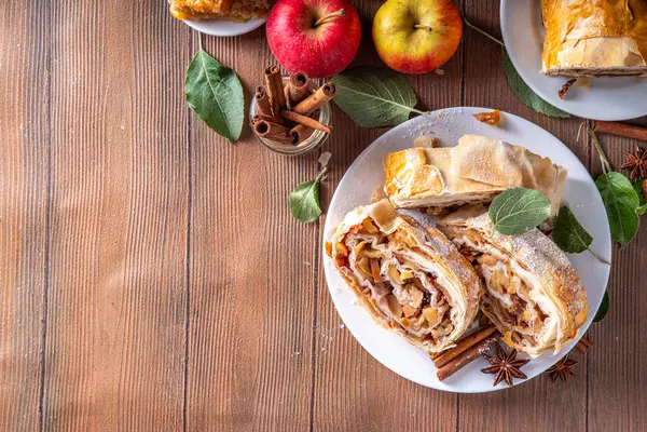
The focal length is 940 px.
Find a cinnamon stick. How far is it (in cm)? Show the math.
Pixel: (464, 346)
Opposite edges: (435, 364), (494, 326)
Size in pixels = √((494 − 435)² + (364 − 326)²) = 70 px
Actual size ≈ 5.6 cm
Distance = focal length × actual size / size in pixels = 940 × 5.6 / 70 = 75.2 cm
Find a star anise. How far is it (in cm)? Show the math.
Pixel: (505, 366)
Opposite edges: (485, 358), (525, 375)
Size in pixels = √((525 − 485)² + (375 − 358)²) = 43 px
Actual size ≈ 3.4 cm
Distance = focal length × actual size / size in pixels = 940 × 3.4 / 43 = 74.3 cm
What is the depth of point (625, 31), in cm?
69.5
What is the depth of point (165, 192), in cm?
79.3
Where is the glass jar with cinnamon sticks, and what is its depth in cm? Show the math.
Pixel: (291, 112)
Opposite edges: (259, 85), (324, 140)
Size in pixels = √((324 − 259)² + (140 − 85)²) = 85 px
Actual size ≈ 6.4 cm
Distance = focal length × actual size / size in pixels = 940 × 6.4 / 85 = 70.8 cm
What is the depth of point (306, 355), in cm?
79.2
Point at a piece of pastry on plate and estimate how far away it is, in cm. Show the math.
Pixel: (468, 174)
Opposite edges: (386, 176), (565, 170)
Size in pixels = √((565 − 386)² + (176 − 170)²) = 179 px
Actual size ≈ 13.3 cm
Distance = focal length × actual size / size in pixels = 940 × 13.3 / 179 = 69.8 cm
